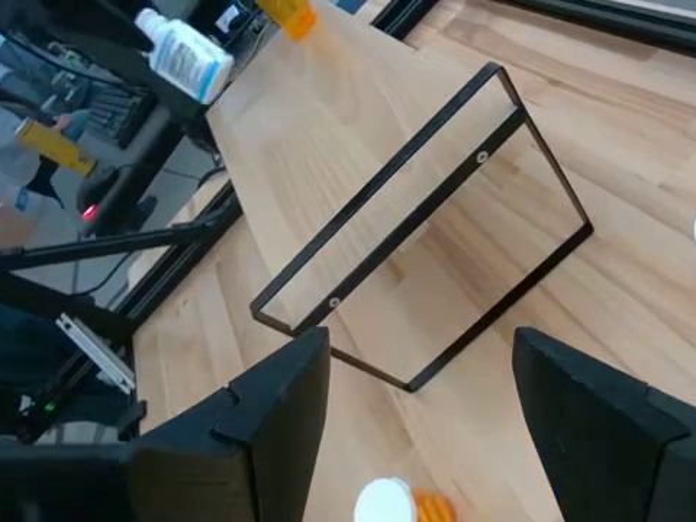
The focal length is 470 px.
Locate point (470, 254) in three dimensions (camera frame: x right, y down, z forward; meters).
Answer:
(0.113, -0.006, 0.427)

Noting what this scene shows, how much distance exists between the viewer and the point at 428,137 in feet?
0.846

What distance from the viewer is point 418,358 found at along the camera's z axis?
413 mm

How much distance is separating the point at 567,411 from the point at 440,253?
0.379m

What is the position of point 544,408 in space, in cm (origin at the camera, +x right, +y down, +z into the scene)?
(3.7, 2.8, 8.7)

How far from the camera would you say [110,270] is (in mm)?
837

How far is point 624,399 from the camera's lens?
66 millimetres

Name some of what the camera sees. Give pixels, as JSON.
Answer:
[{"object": "orange bottle", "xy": [393, 503]}]

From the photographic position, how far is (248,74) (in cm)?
57.5

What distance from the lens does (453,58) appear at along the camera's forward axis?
0.580m

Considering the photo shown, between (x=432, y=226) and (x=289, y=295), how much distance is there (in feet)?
0.748

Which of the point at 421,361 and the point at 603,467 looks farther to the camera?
the point at 421,361

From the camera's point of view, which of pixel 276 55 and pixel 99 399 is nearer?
pixel 276 55

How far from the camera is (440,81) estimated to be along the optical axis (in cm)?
32.5

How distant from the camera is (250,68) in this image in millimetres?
579

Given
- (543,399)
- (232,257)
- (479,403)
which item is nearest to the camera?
(543,399)

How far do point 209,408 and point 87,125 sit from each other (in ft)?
4.707

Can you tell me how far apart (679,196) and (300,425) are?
0.362 meters
